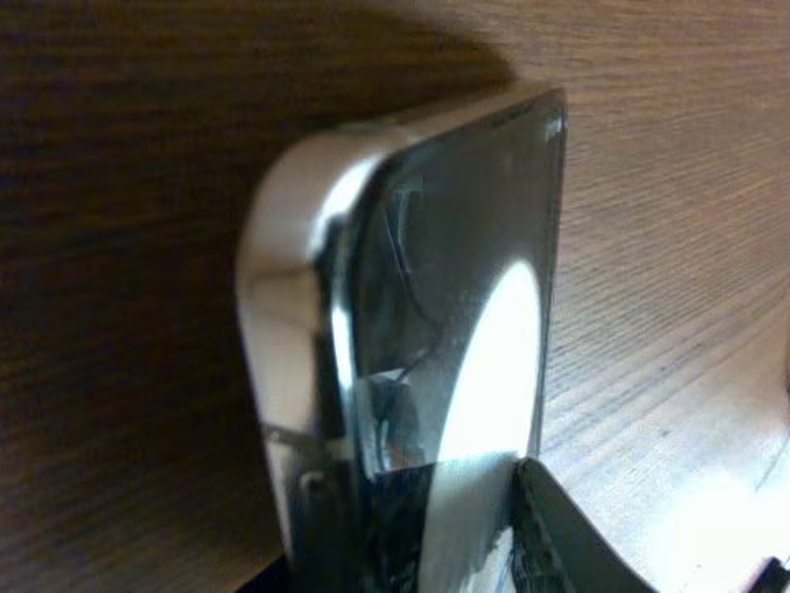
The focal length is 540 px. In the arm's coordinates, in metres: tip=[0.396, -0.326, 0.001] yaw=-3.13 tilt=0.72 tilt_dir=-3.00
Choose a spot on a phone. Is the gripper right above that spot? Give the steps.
Phone: pixel (395, 256)
Going straight down, the gripper lands at: (459, 486)
Gap right in the image ≈ -0.018 m
Gap up in the image ≈ 0.048 m
Image right, in the arm's axes = (cos(yaw), sin(yaw)) = (cos(-3.13), sin(-3.13)) = (-1.000, -0.012)
Image up, in the arm's axes = (-sin(yaw), cos(yaw)) = (0.012, -1.000)
Move = gap right × image right + gap up × image up = -0.018 × (-1.000, -0.012) + 0.048 × (0.012, -1.000) = (0.019, -0.048) m
Goal = tip + move = (0.396, -0.326) + (0.019, -0.048) = (0.415, -0.374) m
Length of the move = √(0.019² + (-0.048)²) = 0.052 m
Lined up (within 0.02 m)? 0.052 ≥ 0.02, so no
